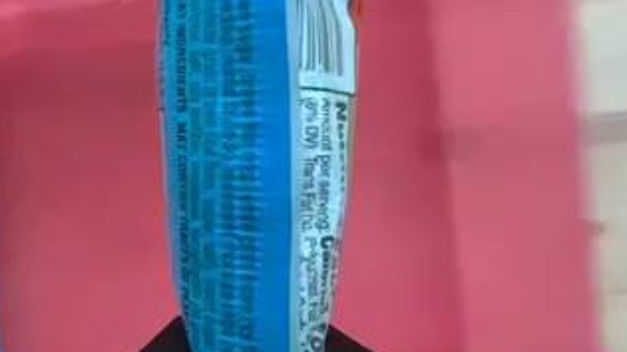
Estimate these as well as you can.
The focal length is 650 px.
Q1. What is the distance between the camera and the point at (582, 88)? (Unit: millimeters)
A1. Approximately 287 mm

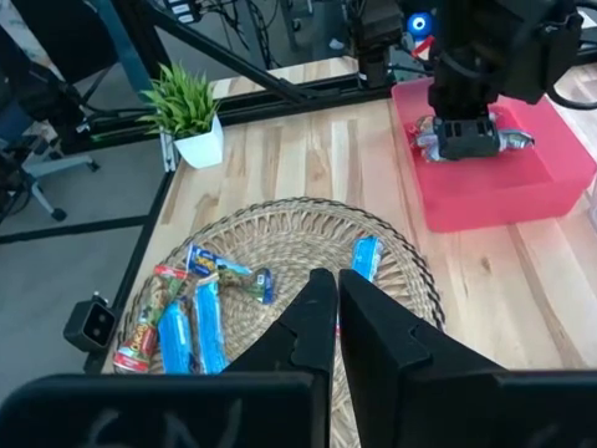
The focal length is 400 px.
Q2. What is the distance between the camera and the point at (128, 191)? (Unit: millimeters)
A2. Approximately 2087 mm

